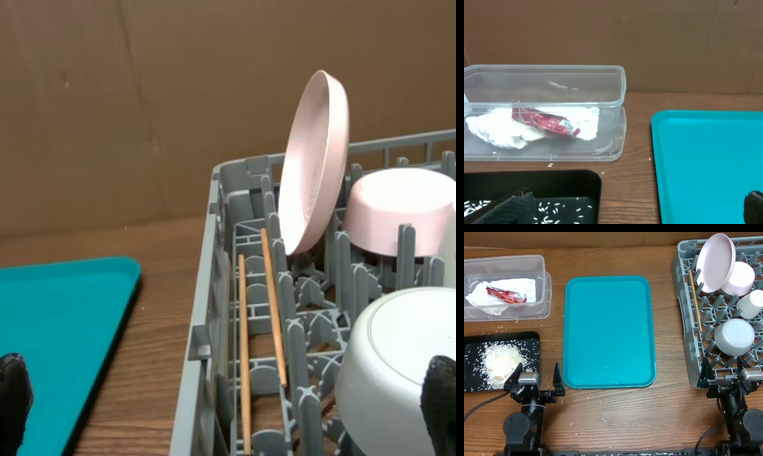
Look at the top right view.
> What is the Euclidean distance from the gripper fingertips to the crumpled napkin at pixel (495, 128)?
around 0.343 metres
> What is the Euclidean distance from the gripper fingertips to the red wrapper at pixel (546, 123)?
around 0.283 metres
